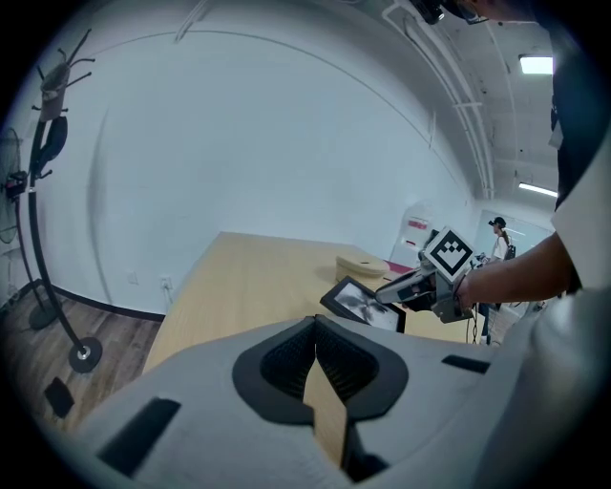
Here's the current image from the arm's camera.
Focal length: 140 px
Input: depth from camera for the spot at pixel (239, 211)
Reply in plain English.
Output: Relative to the camera, the spot at pixel (239, 211) sits at a depth of 80.2 cm.
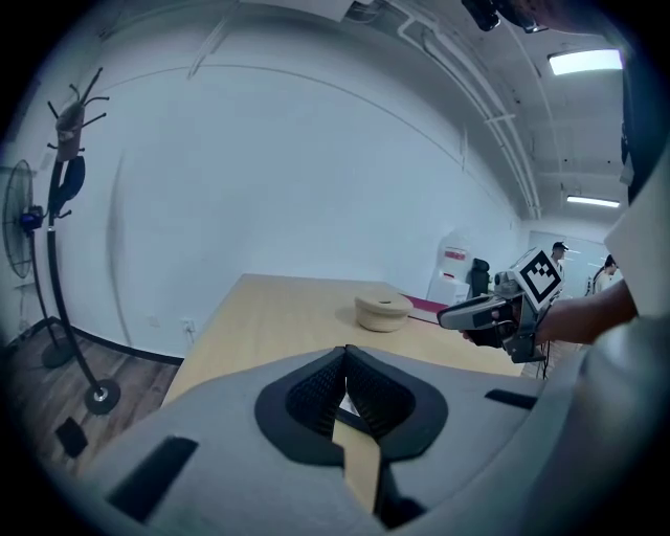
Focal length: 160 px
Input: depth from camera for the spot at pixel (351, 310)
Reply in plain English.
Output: Relative to the camera, the spot at pixel (351, 310) sits at a depth of 62.4 cm.
